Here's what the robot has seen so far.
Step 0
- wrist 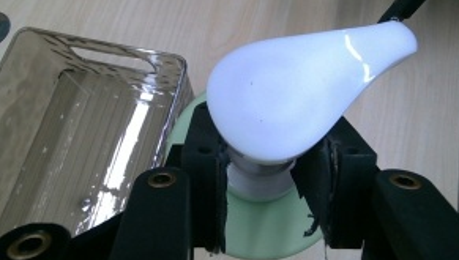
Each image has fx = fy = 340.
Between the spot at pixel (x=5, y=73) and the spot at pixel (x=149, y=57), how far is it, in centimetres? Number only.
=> 12.3
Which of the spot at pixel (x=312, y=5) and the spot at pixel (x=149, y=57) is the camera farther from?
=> spot at pixel (x=312, y=5)
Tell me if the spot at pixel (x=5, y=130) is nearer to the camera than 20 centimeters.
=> No
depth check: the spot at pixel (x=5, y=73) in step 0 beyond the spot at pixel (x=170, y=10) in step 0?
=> No
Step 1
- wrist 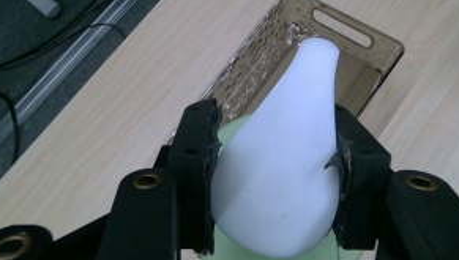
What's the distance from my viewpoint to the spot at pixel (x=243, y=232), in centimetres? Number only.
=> 9.0
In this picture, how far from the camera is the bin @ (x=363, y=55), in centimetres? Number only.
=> 43.5
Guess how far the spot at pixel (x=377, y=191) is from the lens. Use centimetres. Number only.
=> 7.9
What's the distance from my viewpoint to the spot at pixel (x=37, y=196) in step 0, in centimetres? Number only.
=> 32.8
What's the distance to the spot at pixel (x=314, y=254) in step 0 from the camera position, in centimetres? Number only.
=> 30.4
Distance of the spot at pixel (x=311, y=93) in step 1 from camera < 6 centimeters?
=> No
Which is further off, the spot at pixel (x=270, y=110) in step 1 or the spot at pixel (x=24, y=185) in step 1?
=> spot at pixel (x=24, y=185) in step 1
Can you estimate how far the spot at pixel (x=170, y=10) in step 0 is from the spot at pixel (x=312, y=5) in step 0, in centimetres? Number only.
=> 16.1
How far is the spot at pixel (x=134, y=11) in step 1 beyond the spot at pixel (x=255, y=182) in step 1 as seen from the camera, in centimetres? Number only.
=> 121.7
